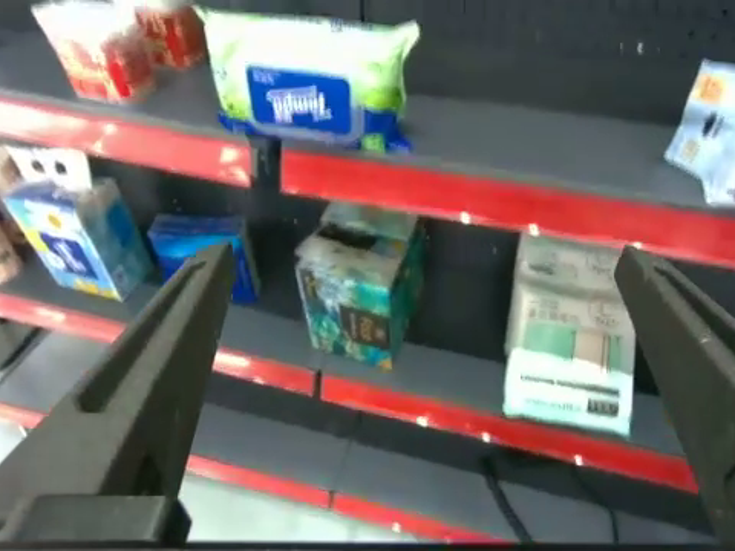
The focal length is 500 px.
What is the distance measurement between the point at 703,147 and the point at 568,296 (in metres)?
0.33

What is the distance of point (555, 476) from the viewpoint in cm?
101.4

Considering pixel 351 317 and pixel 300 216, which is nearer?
pixel 351 317

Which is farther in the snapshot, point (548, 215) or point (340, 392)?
point (340, 392)

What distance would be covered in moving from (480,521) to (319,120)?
849 millimetres

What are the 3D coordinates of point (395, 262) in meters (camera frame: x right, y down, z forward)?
(0.039, -0.017, 0.670)

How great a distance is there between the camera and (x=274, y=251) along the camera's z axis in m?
0.98

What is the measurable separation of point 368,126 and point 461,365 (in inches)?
17.67

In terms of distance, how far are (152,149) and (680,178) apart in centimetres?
51.8

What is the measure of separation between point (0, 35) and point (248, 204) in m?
0.44

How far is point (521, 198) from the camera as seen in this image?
1.469ft

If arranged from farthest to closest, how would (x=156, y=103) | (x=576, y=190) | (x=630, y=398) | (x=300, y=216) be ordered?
(x=300, y=216) > (x=630, y=398) > (x=156, y=103) > (x=576, y=190)

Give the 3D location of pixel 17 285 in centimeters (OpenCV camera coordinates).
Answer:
(-66.2, 1.9, 98.5)

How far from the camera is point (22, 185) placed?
0.84 meters

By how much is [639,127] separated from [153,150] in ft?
1.65

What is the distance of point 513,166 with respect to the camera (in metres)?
0.46

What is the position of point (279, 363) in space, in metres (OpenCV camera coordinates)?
(-0.139, 0.141, 0.807)

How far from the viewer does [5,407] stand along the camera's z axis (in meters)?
1.32

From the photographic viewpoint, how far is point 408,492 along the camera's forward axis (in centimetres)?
101.7

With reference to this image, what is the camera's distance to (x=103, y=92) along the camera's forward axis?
1.808 ft

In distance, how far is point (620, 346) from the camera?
2.305 feet

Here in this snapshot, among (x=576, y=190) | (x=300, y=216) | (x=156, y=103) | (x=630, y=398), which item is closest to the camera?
(x=576, y=190)
